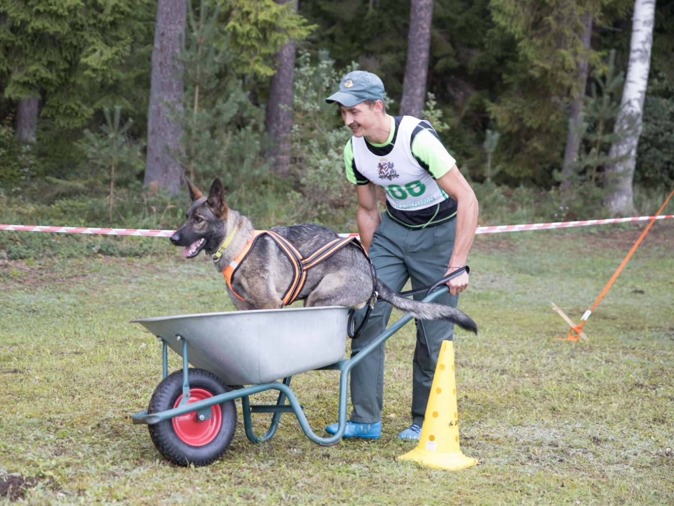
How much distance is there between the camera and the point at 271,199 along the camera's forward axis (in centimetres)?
1111

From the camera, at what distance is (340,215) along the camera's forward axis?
38.8 ft

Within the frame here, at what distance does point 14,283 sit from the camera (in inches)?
303

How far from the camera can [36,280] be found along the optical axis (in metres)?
7.93

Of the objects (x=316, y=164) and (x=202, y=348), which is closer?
(x=202, y=348)

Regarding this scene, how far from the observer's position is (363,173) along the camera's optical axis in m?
3.66

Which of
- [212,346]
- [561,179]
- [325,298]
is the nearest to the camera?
[212,346]

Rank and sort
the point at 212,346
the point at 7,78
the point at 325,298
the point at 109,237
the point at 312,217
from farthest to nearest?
the point at 7,78, the point at 312,217, the point at 109,237, the point at 325,298, the point at 212,346

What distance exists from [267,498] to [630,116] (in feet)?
43.1

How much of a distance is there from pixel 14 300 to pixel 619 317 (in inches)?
250

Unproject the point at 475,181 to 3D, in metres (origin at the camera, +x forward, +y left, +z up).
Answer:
(19.60, -3.89, 2.00)

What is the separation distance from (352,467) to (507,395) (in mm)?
1702

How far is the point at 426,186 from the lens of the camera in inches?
141

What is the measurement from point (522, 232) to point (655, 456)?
10.2 metres

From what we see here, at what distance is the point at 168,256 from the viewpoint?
9453mm

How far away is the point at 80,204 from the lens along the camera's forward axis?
10.6 metres

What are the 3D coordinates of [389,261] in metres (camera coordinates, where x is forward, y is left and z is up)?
(3.81, -0.28, -0.04)

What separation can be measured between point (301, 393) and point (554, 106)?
13.6m

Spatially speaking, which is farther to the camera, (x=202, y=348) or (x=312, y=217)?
(x=312, y=217)

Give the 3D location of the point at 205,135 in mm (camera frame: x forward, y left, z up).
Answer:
(9492, 1789, 1602)

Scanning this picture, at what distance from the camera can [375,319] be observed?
3714 millimetres

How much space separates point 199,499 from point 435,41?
17.4 meters

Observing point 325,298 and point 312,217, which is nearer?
point 325,298
